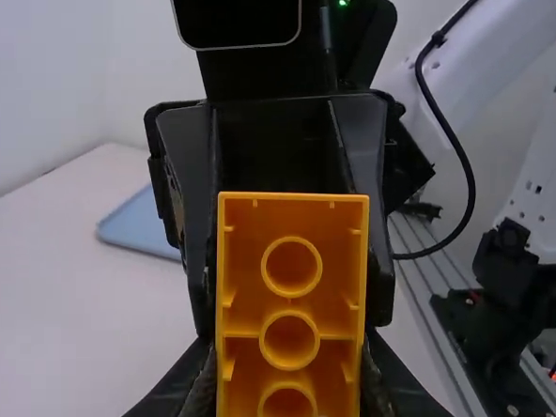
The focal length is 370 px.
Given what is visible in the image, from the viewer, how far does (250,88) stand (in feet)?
0.485

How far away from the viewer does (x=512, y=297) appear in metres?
0.382

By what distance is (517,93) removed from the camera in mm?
787

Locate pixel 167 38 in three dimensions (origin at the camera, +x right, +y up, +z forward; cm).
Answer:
(-24.5, 37.8, 81.2)

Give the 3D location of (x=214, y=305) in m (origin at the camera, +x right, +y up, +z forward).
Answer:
(-0.014, -0.022, 0.083)

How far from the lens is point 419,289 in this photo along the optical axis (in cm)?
60.9

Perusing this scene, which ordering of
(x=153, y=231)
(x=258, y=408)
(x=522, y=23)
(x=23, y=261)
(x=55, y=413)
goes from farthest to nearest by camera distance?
1. (x=153, y=231)
2. (x=23, y=261)
3. (x=55, y=413)
4. (x=522, y=23)
5. (x=258, y=408)

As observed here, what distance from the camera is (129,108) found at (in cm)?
88.3

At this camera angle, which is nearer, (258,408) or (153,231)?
(258,408)

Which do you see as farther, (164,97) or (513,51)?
(164,97)

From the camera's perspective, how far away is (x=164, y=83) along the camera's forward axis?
0.853 meters

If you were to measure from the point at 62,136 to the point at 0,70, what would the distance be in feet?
0.675

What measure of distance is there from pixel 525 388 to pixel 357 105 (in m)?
0.453

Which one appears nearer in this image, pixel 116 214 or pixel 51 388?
pixel 51 388

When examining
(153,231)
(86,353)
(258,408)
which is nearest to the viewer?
(258,408)

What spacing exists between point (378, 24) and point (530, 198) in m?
0.257

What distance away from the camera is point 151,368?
1.203 feet

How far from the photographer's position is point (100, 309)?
16.55 inches

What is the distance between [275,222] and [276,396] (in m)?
0.039

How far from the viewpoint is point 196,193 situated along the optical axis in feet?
0.334

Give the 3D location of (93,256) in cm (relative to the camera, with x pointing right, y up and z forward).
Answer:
(-25.5, -6.7, 50.5)

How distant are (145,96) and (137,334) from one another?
639 millimetres

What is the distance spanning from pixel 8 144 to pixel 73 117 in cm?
18.2
